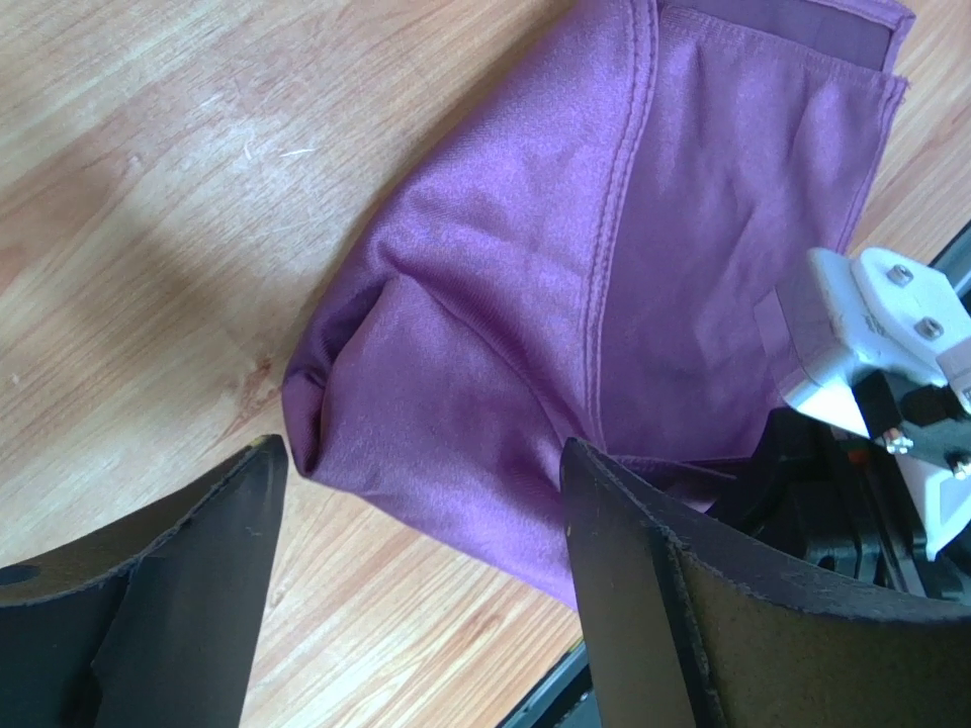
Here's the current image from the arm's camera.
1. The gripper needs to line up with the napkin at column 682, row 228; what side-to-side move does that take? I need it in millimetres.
right 90 mm
